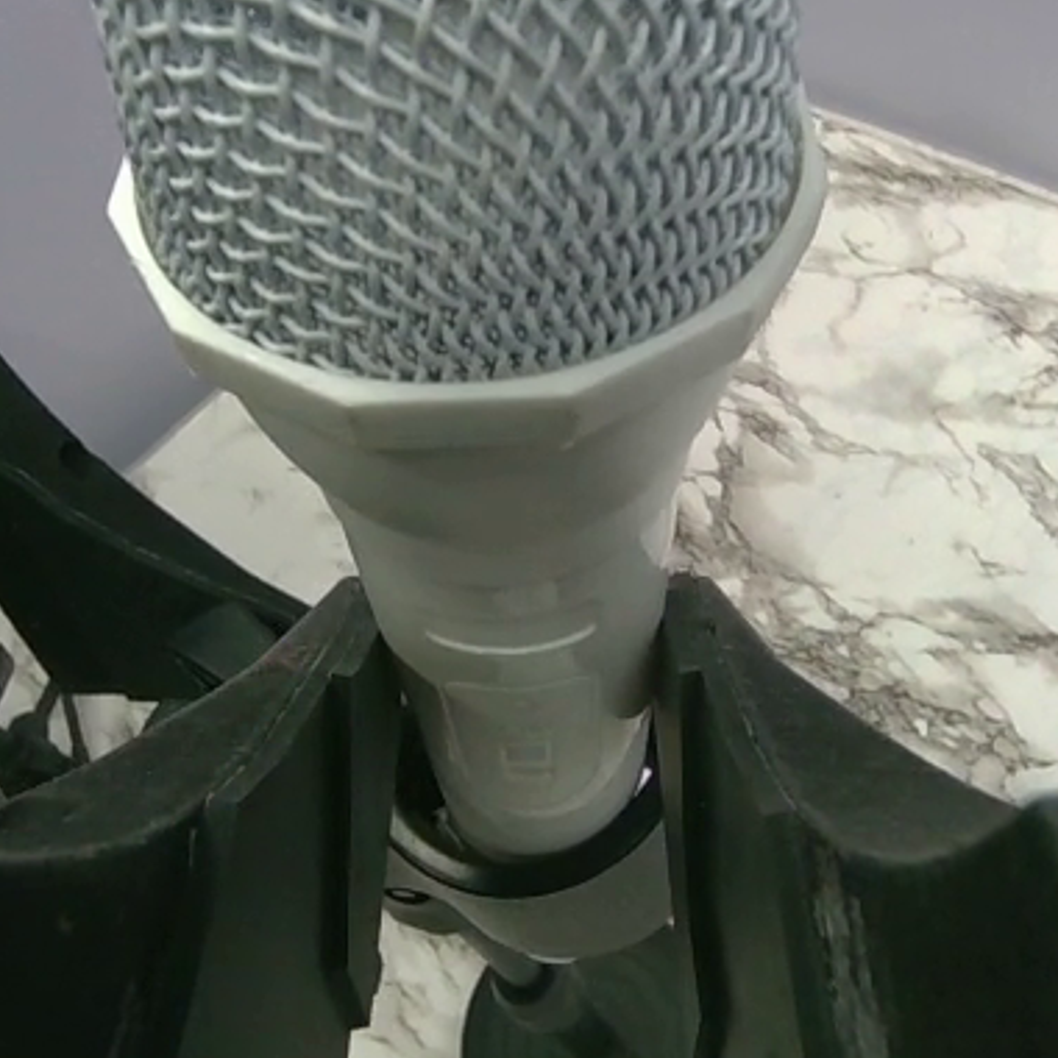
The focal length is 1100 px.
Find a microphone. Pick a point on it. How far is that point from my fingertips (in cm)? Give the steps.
Where the fingertips would meet: pixel (533, 604), depth ≈ 14.9 cm
Microphone: pixel (469, 196), depth ≈ 6.5 cm
Forward = object depth - fingertip depth = 6.5 - 14.9 = -8.4 cm
Right of the fingertips ≈ 0.0 cm
Down from the fingertips ≈ -3.5 cm
Total distance = √(forward² + right² + down²) = √((-8.4)² + 0.0² + (-3.5)²) = 9.1 cm
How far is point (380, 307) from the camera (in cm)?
7.0
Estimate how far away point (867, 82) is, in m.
0.688
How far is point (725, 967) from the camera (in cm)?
8.2
